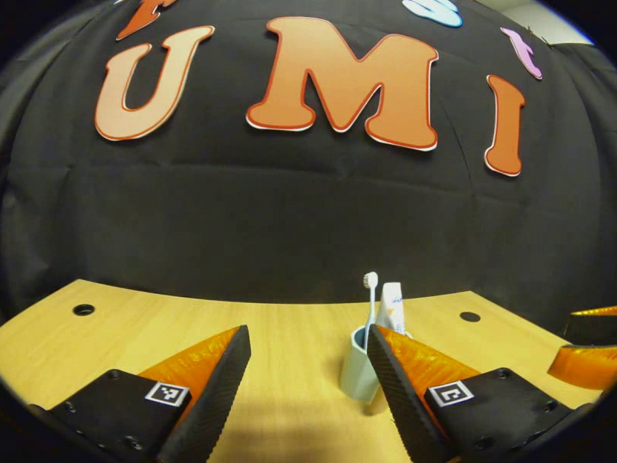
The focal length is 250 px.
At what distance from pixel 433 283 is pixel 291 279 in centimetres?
40.2

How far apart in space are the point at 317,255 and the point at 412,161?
12.57 inches

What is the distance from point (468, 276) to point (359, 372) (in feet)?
1.887

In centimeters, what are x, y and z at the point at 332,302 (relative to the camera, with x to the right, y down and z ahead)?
(5.7, 19.6, 56.8)

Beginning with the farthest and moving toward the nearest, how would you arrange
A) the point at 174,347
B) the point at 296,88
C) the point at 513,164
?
1. the point at 513,164
2. the point at 296,88
3. the point at 174,347

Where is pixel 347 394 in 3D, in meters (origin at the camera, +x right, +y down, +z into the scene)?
(0.056, 0.266, 0.275)

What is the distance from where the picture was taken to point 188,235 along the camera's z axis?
1.527ft

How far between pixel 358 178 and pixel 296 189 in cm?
13.1

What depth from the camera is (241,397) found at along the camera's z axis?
0.252 m

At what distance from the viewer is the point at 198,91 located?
377 millimetres

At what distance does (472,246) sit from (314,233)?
476 millimetres

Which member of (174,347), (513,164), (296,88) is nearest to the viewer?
(174,347)

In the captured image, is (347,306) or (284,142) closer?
(284,142)

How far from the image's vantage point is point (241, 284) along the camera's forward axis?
1.692ft

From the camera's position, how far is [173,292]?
1.623 feet

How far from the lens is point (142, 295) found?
0.469 m

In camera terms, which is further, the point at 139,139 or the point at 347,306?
the point at 347,306

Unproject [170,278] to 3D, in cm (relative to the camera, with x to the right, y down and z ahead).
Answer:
(-31.4, 12.2, 48.5)

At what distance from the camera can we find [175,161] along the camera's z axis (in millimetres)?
417

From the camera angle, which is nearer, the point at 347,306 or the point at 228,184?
the point at 228,184

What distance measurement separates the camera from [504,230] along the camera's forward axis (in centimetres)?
59.9

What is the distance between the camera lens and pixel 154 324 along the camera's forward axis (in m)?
0.380

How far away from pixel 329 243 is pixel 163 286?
15.94 inches
